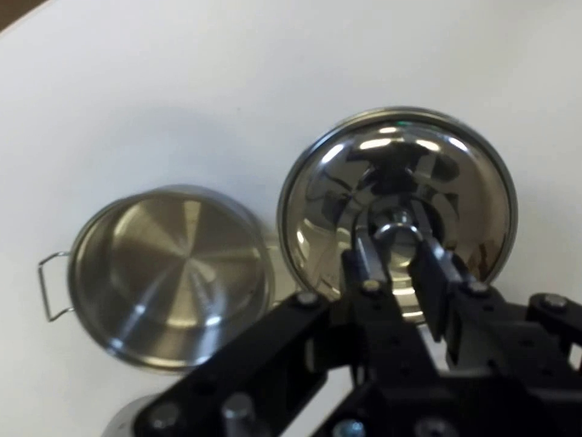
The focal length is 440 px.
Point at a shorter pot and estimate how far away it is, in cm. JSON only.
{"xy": [170, 274], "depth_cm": 24.9}
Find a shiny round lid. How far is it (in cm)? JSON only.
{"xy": [399, 150], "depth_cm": 17.8}
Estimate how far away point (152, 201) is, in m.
0.236
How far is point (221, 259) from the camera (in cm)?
24.9
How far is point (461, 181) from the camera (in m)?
0.180
